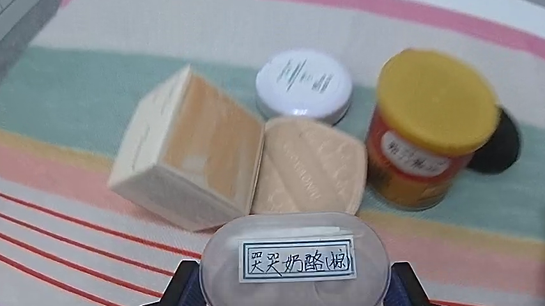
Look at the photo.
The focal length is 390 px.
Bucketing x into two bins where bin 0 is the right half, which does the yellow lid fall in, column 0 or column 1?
Column 0

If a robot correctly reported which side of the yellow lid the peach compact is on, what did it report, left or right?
Left

